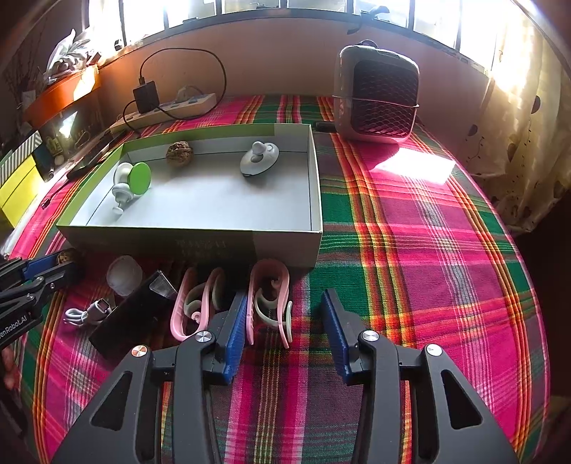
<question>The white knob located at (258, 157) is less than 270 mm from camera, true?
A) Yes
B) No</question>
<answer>A</answer>
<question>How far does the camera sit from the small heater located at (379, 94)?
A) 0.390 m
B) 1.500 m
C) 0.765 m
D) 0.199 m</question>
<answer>D</answer>
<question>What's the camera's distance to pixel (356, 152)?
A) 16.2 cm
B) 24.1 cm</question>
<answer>B</answer>
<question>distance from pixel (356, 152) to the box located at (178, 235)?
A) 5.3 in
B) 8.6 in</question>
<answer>B</answer>
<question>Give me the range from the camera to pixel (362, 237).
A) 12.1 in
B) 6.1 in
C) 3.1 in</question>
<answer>B</answer>
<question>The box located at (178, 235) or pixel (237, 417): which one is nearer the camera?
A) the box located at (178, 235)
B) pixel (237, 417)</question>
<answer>B</answer>
